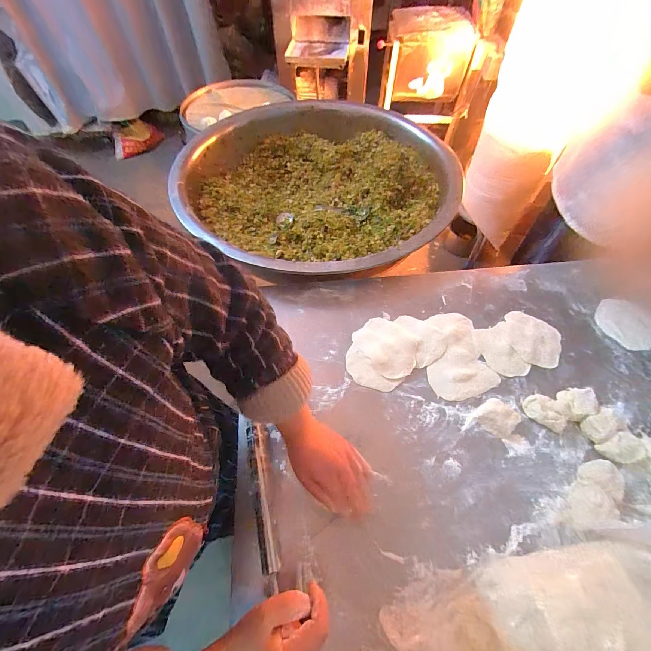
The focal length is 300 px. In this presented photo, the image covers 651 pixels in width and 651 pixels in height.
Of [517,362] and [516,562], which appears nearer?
[516,562]

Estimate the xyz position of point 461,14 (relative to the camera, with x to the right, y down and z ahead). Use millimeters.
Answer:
(797, -1827, 1729)

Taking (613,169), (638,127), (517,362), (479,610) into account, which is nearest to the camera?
(479,610)

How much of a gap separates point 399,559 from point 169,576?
30.9 centimetres

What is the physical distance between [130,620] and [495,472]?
1.535ft

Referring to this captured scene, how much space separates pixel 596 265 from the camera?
0.680 meters

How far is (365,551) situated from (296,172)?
1.010 m

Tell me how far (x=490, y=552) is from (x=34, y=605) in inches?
18.92

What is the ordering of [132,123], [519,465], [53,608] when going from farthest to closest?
1. [132,123]
2. [519,465]
3. [53,608]

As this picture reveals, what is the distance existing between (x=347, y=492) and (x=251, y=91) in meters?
1.933

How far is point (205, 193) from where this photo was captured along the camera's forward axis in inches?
31.32

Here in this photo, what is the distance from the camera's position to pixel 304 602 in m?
0.314

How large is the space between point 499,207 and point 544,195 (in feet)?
0.576

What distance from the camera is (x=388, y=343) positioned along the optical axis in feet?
1.803

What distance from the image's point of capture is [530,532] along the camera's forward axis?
1.366 feet

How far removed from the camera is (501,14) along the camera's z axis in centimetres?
177.8

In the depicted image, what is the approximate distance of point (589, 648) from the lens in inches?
11.56

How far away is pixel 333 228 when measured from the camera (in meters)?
0.776

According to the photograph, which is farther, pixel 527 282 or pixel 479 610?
pixel 527 282

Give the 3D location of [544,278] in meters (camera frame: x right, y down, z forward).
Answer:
(0.485, -0.105, 0.657)

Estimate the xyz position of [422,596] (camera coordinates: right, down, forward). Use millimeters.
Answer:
(124, 344, 379)

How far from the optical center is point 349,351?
54.6cm

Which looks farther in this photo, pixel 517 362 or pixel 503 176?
pixel 503 176
